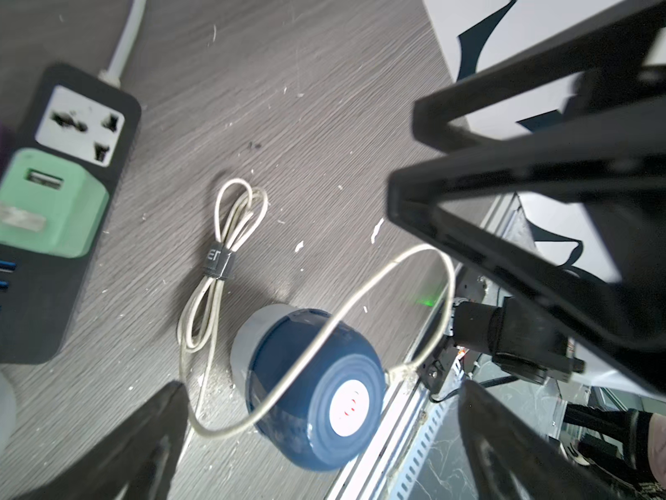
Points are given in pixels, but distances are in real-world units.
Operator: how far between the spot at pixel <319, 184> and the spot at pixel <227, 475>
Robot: 26.6 cm
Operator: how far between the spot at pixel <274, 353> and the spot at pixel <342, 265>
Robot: 15.4 cm
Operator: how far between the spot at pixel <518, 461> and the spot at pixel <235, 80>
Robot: 28.8 cm
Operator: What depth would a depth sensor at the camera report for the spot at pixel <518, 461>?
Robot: 7.2 cm
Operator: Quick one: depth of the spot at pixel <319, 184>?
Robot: 30.1 cm
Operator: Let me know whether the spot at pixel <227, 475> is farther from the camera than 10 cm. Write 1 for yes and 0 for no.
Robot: 1
